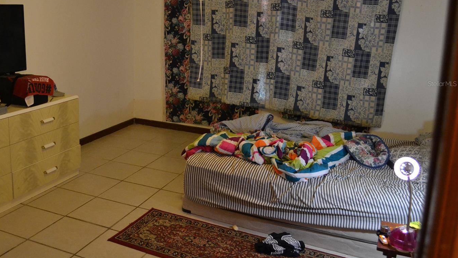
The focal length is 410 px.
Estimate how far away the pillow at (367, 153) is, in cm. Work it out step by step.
Edges: (347, 150), (389, 150)
Real span ≈ 29.7 cm
Span in pixels = 389 - 347 = 42 px
Depth = focal length * real span / span in pixels = 410 * 29.7 / 42 = 289.9 cm
